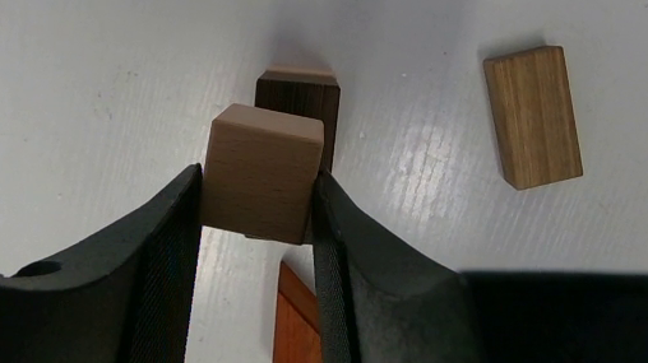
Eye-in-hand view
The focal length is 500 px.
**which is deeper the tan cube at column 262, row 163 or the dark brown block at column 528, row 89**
the dark brown block

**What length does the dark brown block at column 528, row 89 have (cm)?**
6 cm

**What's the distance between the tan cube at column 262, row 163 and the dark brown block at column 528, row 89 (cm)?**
14 cm

